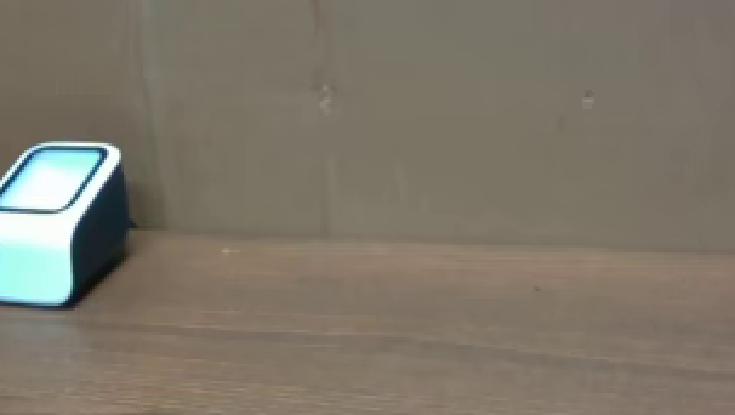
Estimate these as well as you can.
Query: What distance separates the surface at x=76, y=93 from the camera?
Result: 65.7 centimeters, roughly.
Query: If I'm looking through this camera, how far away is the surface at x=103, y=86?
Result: About 64.9 centimeters from the camera.
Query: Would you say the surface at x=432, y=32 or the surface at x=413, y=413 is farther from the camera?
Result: The surface at x=432, y=32, it's more distant.
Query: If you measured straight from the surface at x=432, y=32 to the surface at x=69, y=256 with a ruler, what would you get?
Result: My estimate is 30.4 centimeters.
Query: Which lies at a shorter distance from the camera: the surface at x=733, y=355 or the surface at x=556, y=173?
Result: The closer one is the surface at x=733, y=355.
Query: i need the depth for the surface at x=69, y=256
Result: Roughly 53.2 centimeters.
